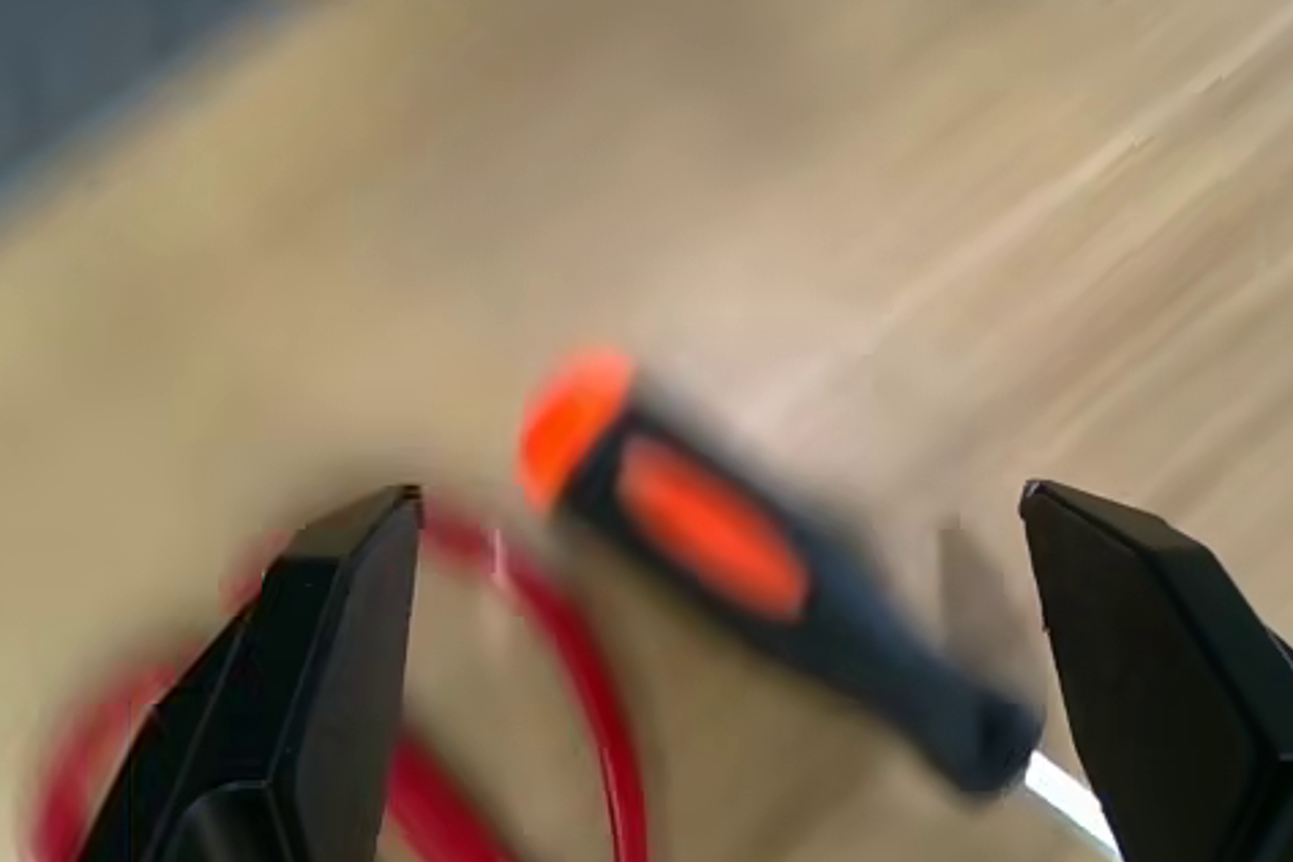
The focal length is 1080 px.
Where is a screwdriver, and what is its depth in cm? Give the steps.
Location: (609, 459)
Endpoints: (539, 397), (1007, 785)
Size in the image = √((1007 − 539)² + (785 − 397)²) = 608 px
True size ≈ 9.6 cm
Depth = focal length × true size / size in the image = 1080 × 9.6 / 608 = 17.1 cm
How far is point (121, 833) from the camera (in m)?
0.074
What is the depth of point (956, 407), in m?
0.171
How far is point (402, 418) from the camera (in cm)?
17.8
